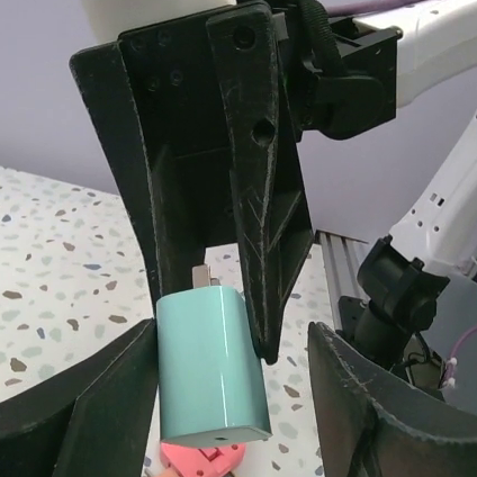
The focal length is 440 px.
The approach-axis offset between the TCP and the pink plug at (201, 467) is 3.0 centimeters.
In this image, the pink plug at (201, 467) sits on the gripper's left.
Measured at the fingertips, my distance to the teal plug block is 3.0 centimeters.
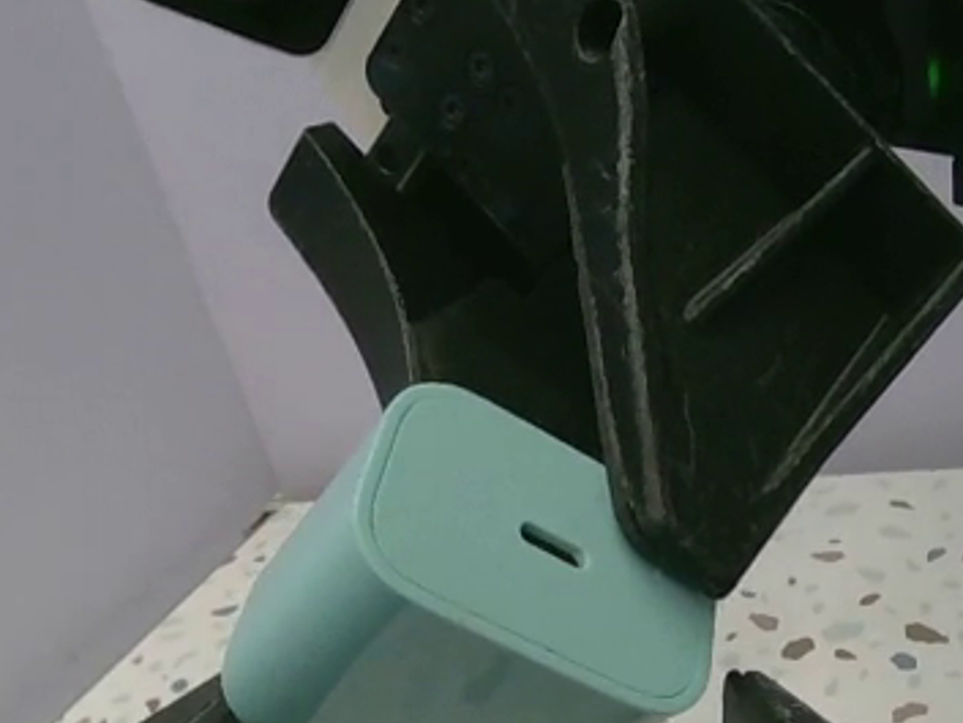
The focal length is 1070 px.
Measured at the fingertips, my distance to the teal plug block is 4.8 centimeters.
